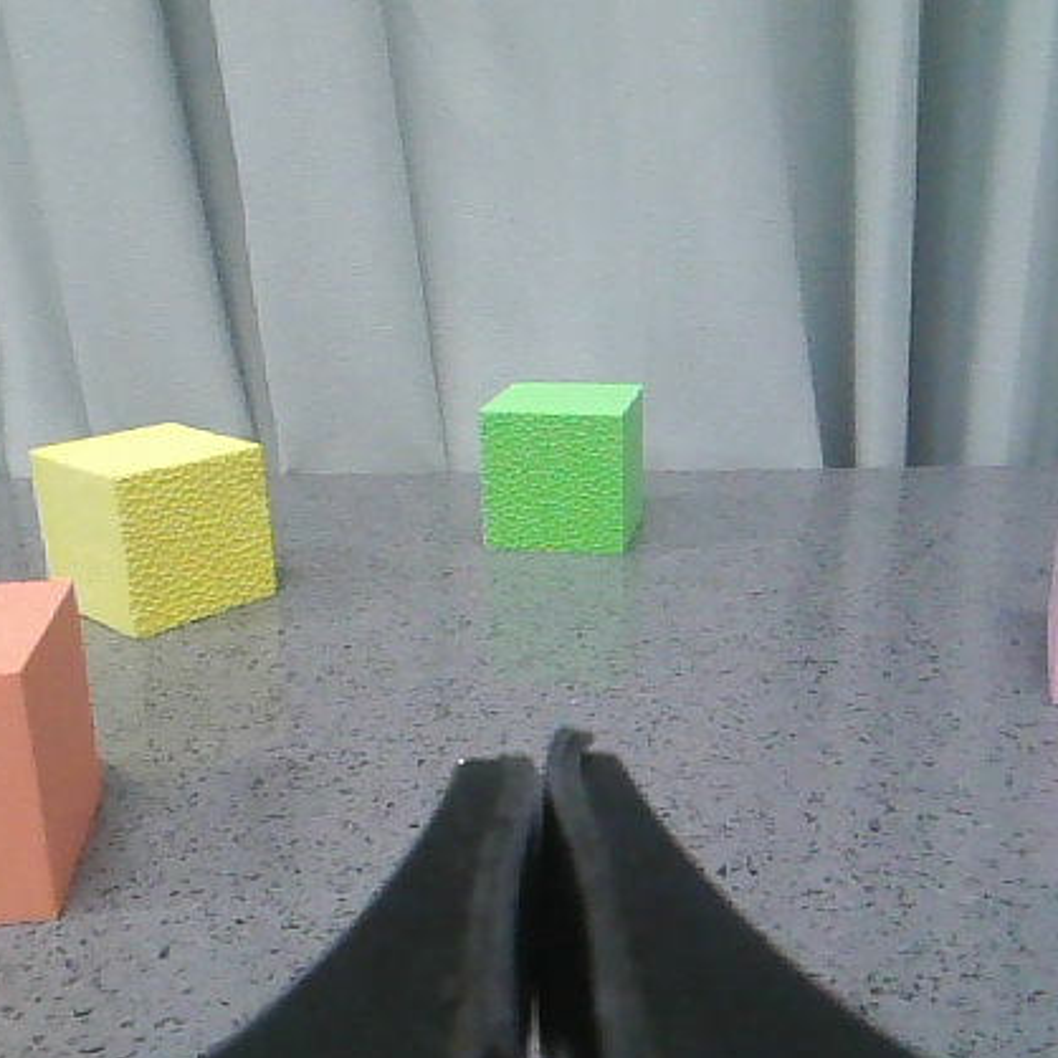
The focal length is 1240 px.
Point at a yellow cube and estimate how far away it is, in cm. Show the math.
Position in the image: (155, 515)
Edge pixels: (45, 549), (267, 508)
Size in pixels = sqrt((267 - 45)^2 + (549 - 508)^2) = 226 px
True size ≈ 8.4 cm
Depth = focal length * true size / size in pixels = 1240 * 8.4 / 226 = 46.1 cm
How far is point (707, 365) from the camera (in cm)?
63.1
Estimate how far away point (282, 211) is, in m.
0.60
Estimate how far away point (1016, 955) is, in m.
0.26
